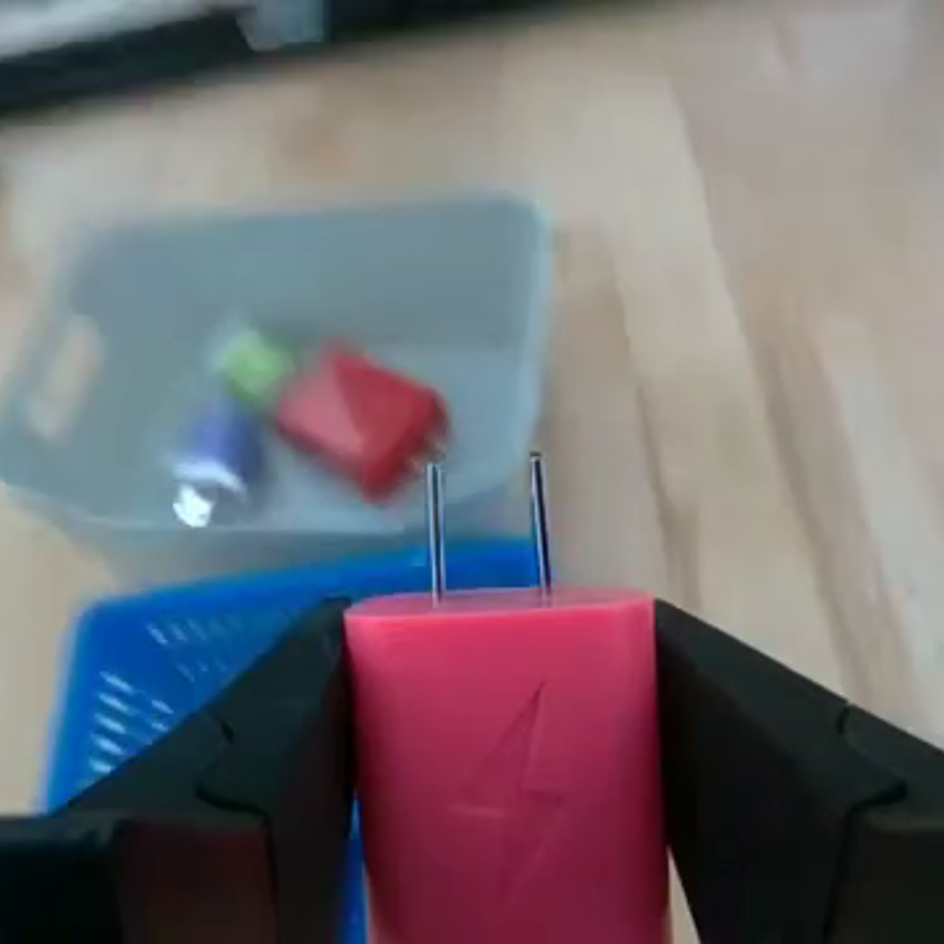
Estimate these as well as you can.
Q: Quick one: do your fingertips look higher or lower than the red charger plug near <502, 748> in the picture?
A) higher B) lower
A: A
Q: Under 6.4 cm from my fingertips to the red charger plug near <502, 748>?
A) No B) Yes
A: B
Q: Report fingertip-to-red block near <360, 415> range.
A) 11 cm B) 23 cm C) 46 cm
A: B
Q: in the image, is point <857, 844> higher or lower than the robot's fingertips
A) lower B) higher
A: A
